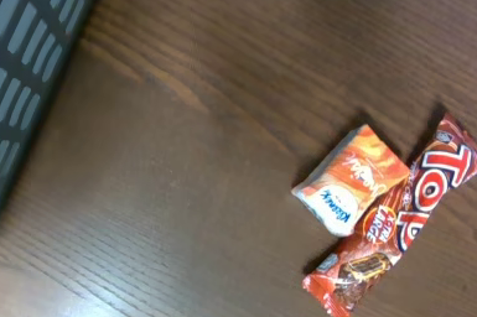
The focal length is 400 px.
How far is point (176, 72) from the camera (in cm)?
32.8
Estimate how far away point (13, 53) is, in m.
0.209
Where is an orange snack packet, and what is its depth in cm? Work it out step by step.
Location: (361, 170)
Endpoints: (317, 216), (387, 146)
Size in pixels = √((387 - 317)² + (216 - 146)²) = 99 px
Real size ≈ 7.4 cm
Distance = focal length × real size / size in pixels = 400 × 7.4 / 99 = 29.9 cm
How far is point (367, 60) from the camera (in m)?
0.328
